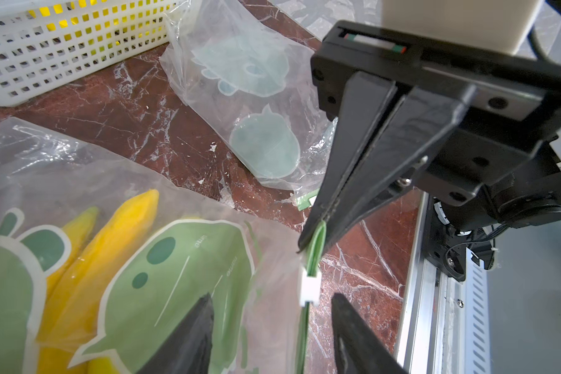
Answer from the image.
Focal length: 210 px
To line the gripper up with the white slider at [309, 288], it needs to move 0.015 metres to the right.
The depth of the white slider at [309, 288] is 0.087 metres.
